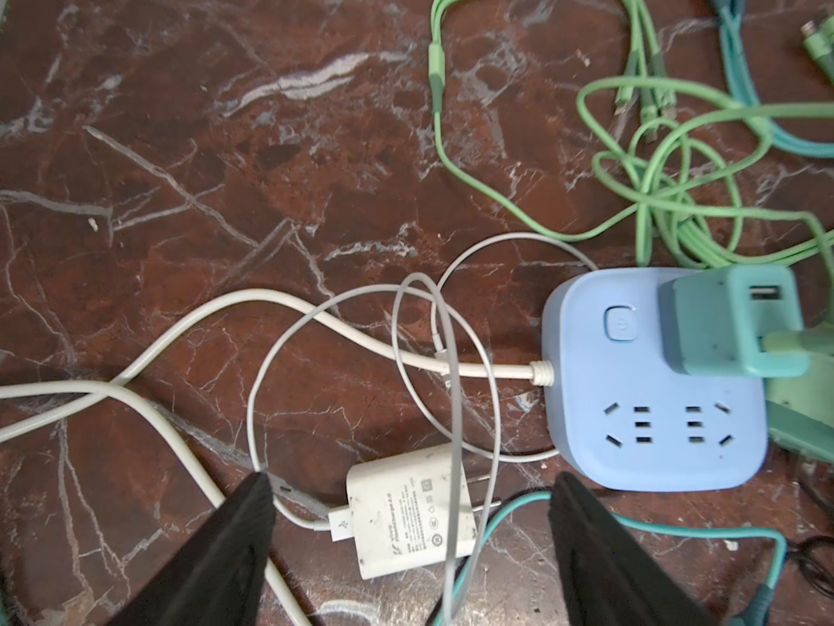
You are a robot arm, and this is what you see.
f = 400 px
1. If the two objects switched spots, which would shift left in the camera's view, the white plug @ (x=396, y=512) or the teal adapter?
the teal adapter
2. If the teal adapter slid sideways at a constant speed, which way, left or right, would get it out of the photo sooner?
right
